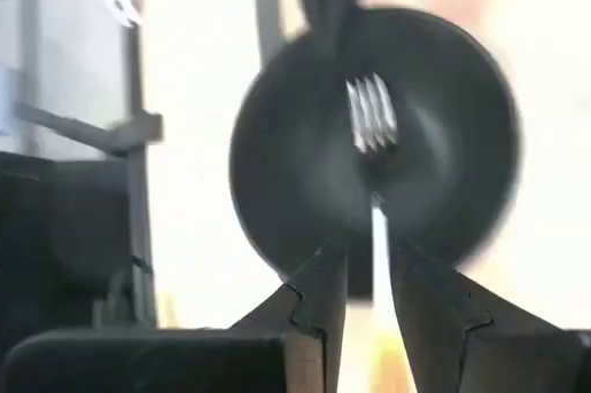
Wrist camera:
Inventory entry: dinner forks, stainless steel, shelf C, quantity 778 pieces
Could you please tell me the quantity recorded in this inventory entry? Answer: 778 pieces
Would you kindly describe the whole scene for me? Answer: A camera looks down past dark gripper fingers at a round, dark bowl on a pale, brightly lit surface. A fork with shiny metal tines is over the bowl. On the left are some blurry dark and grey shapes, and the whole image is a little soft.
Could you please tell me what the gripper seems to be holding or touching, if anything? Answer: It seems to be holding a fork, though contact is unclear
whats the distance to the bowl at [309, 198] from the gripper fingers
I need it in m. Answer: 0.132 meters
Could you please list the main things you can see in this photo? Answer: A dark bowl, a fork and gripper fingers
